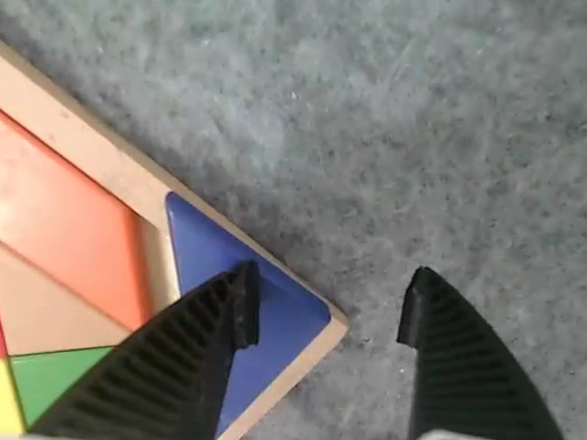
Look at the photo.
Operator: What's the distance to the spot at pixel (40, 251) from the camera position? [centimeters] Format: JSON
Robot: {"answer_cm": 12.6}
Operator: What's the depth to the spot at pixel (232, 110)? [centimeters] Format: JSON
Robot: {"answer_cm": 12.4}
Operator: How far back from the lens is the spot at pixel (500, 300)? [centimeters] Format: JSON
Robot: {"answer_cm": 14.5}
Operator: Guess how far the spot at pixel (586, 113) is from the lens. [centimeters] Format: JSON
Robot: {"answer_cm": 12.7}
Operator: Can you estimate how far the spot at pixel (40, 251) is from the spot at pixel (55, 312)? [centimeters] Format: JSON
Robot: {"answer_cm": 1.7}
